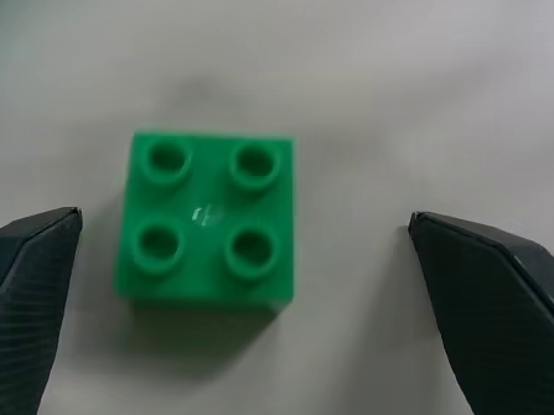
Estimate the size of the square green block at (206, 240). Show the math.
Real span ≈ 3.3 cm
Opposite edges: (204, 306), (210, 135)
Span in pixels = √((210 - 204)² + (306 - 135)²) = 171 px
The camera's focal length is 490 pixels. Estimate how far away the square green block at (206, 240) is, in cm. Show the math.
Depth = focal length × real span / span in pixels = 490 × 3.3 / 171 = 9.5 cm
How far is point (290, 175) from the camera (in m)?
0.096
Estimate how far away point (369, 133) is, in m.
0.117
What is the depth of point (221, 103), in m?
0.122
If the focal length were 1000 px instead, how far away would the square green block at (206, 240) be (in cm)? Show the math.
Depth = focal length × real span / span in pixels = 1000 × 3.3 / 171 = 19.3 cm
